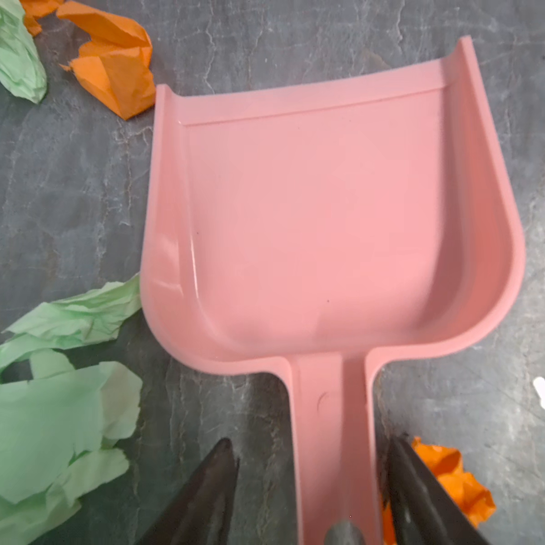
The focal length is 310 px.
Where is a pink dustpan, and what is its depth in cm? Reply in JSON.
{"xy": [336, 252], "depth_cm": 13.8}
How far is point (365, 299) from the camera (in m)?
0.133
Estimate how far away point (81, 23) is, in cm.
15.5
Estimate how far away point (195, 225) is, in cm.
14.6
